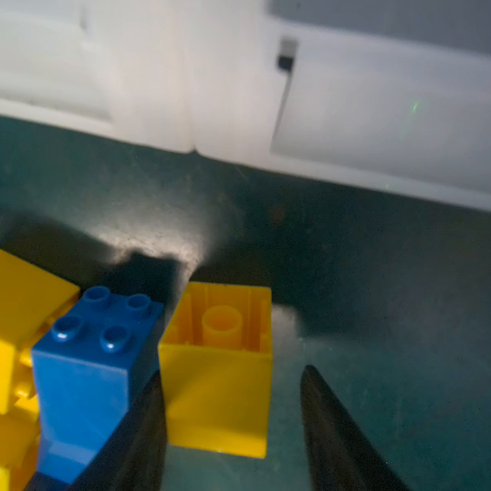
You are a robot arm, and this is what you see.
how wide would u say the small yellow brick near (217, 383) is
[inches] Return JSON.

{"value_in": 1.2}

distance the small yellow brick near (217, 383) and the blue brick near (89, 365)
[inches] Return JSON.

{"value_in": 1.5}

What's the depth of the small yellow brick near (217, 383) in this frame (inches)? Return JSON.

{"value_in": 3.0}

